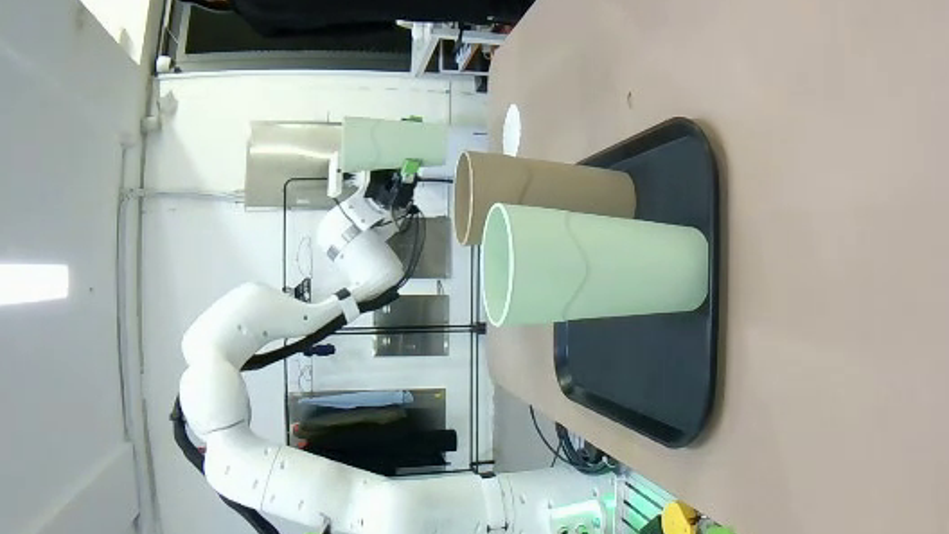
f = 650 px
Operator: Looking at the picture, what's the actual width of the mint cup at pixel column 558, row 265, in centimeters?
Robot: around 7.1 cm
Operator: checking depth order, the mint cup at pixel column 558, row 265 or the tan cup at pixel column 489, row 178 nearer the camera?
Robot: the mint cup
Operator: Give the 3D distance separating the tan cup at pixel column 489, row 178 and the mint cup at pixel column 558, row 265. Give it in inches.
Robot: around 6.1 in
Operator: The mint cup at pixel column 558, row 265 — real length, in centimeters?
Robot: around 17.0 cm
